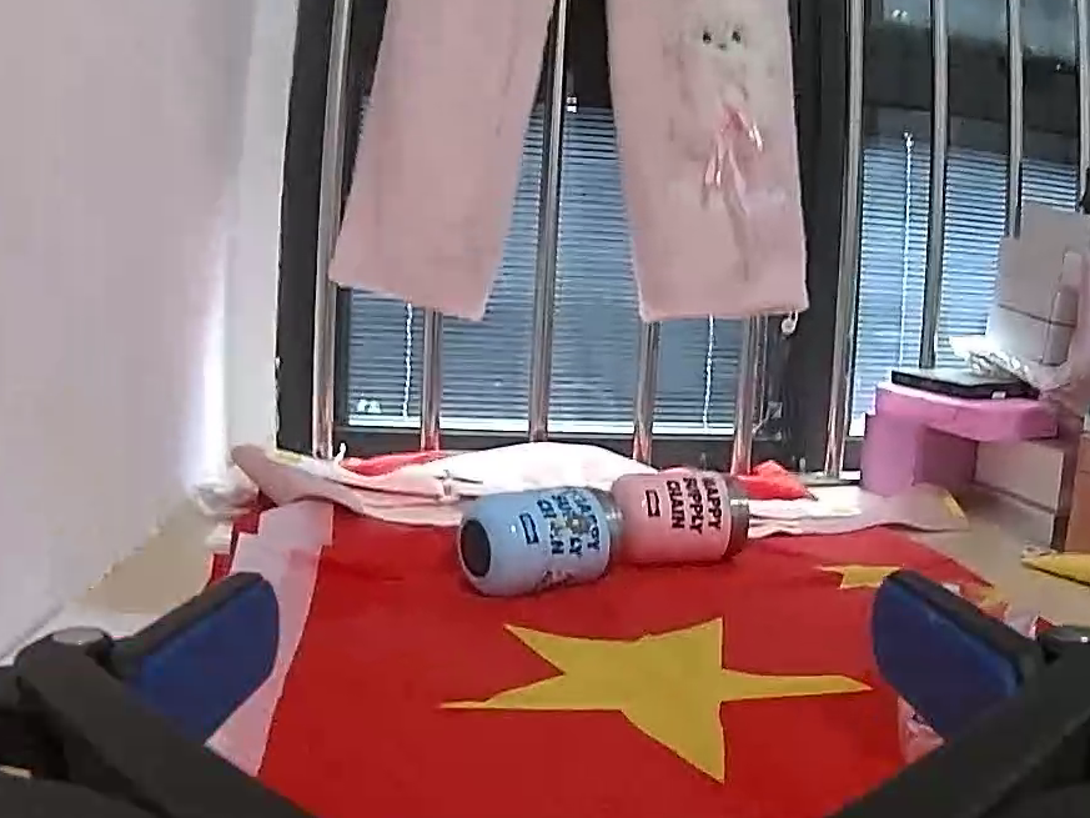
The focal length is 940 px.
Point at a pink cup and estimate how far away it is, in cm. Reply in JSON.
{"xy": [681, 520], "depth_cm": 78.4}
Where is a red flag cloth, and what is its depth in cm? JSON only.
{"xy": [584, 754], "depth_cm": 44.8}
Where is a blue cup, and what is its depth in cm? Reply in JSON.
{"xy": [541, 542], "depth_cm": 68.5}
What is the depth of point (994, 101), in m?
1.229
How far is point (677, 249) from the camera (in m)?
1.041
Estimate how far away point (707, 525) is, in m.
0.790
